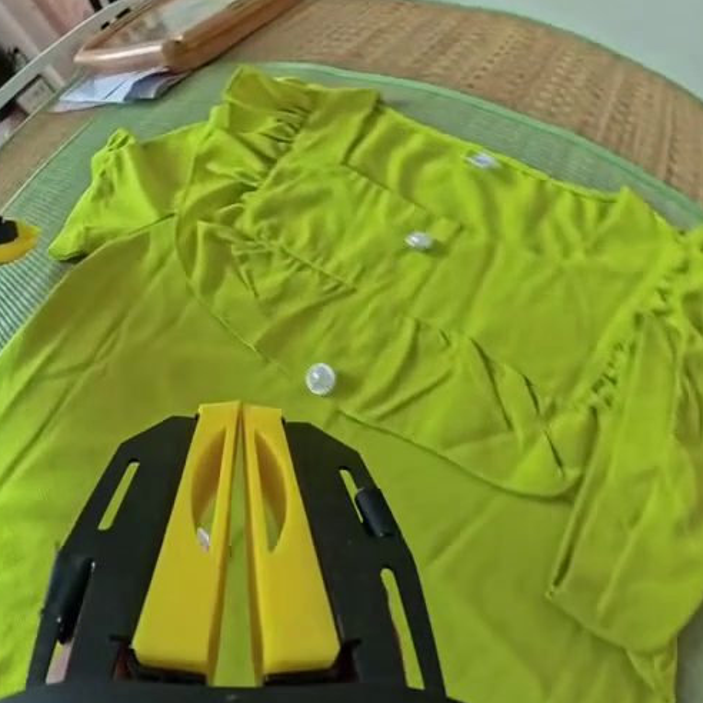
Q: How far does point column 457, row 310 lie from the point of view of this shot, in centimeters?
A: Estimated at 36.1 centimeters.
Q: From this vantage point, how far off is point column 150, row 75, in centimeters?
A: Roughly 64.3 centimeters from the viewpoint.
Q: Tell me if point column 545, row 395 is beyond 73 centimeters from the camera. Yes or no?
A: No
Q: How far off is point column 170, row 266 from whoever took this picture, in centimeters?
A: Roughly 42.1 centimeters.
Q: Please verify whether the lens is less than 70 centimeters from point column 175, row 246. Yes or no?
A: Yes
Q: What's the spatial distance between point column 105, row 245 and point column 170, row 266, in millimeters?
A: That's roughly 110 millimeters.
